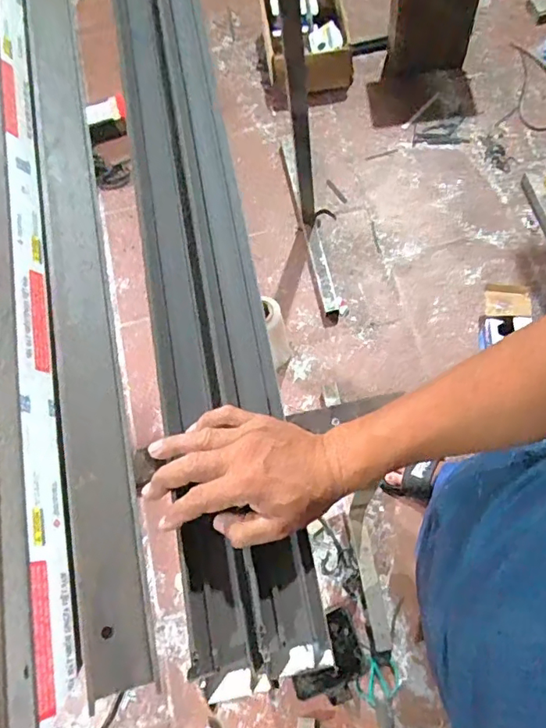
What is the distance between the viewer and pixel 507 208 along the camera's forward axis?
155.2 centimetres

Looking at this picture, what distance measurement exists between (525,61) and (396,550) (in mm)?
1671

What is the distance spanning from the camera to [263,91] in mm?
1726

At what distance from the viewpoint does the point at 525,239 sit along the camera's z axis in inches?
59.78

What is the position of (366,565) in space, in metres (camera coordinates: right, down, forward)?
(0.228, 0.484, 1.227)

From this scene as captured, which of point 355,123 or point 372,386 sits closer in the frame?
point 372,386

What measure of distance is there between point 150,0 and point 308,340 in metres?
0.90

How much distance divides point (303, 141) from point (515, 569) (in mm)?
1188

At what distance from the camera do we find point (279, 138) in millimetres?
1686

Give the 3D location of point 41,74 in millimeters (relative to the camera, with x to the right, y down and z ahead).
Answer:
(-282, -356, 691)

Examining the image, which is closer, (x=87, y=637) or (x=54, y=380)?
(x=87, y=637)

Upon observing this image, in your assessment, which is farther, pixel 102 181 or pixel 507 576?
pixel 102 181

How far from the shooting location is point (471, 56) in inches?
69.83

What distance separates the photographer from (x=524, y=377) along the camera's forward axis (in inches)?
15.09

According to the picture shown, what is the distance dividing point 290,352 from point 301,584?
104.4 cm

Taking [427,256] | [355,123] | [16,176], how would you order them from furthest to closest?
[355,123], [427,256], [16,176]

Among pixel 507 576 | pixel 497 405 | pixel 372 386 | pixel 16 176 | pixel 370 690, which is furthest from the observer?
pixel 372 386

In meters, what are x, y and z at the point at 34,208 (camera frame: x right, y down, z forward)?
(-0.265, -0.173, 0.624)

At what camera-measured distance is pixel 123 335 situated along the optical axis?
153.7 centimetres

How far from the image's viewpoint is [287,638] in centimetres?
42.3

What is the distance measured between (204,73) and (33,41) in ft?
0.78

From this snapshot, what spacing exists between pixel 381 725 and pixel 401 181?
4.810 ft

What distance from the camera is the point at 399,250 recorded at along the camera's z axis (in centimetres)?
155.4
